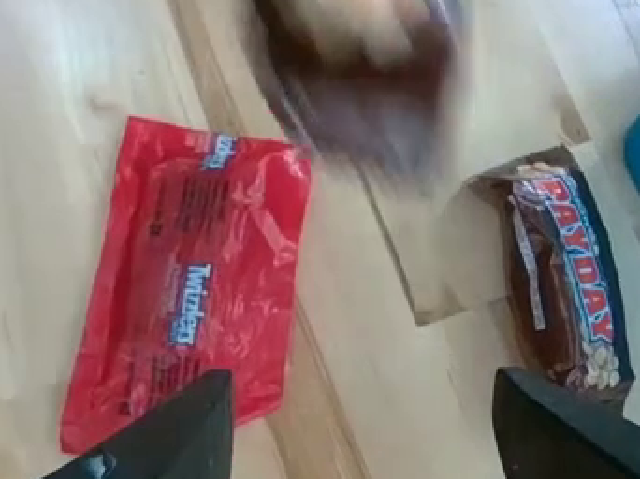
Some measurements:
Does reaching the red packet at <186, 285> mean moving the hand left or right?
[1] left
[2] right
1
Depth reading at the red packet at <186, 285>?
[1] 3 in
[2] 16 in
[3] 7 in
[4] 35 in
3
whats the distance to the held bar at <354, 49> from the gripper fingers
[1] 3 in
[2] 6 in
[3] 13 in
2
